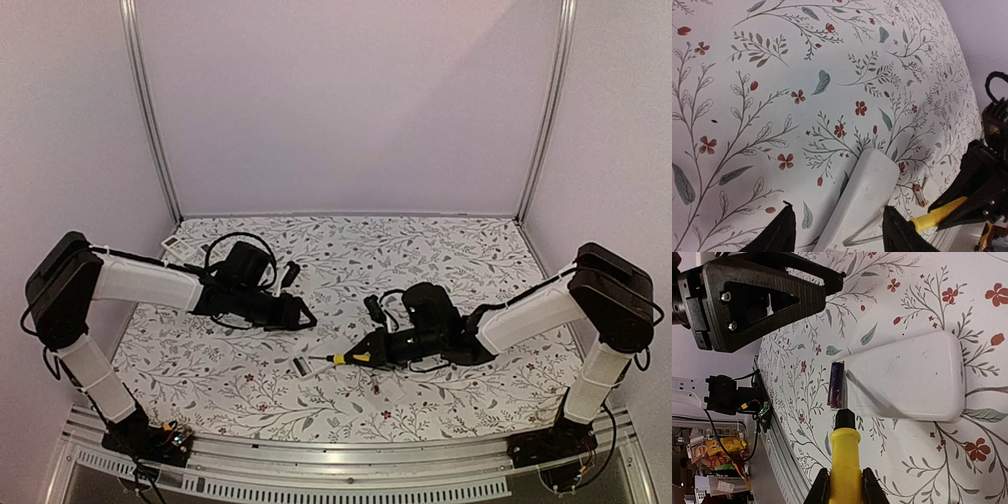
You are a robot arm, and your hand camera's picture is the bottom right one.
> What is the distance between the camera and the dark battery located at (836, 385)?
I'd estimate 0.171 metres.
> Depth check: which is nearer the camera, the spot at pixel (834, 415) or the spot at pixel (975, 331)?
The spot at pixel (975, 331), I think.
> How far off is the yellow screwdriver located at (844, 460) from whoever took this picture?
It's about 0.091 metres away.
